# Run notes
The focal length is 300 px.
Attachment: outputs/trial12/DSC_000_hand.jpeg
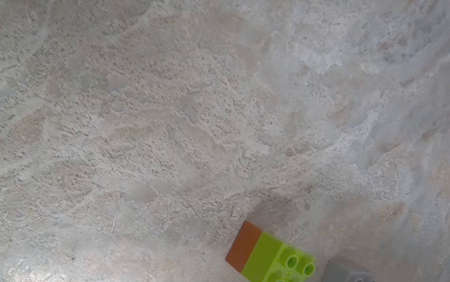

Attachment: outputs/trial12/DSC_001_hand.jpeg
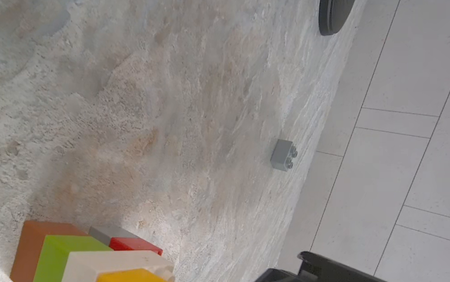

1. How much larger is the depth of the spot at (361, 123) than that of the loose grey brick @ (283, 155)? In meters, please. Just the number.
0.292
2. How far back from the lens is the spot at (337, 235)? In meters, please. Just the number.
0.739
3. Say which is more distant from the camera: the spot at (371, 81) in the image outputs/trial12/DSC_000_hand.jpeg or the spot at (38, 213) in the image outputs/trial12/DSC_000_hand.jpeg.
spot at (371, 81) in the image outputs/trial12/DSC_000_hand.jpeg
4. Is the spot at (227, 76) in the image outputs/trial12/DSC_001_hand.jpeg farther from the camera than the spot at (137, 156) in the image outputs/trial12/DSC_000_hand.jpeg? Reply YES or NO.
YES
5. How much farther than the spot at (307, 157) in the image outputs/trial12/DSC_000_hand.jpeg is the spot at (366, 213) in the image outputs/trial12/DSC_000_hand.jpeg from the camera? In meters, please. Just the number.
0.043
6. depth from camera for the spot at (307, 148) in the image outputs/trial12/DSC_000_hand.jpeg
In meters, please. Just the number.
0.237
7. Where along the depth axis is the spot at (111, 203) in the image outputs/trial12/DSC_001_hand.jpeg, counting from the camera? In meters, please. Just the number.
0.181
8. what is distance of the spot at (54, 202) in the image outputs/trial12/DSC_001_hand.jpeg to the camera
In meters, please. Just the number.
0.141
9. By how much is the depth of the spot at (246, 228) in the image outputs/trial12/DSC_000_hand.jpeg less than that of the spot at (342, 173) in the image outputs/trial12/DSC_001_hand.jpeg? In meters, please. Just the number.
0.527
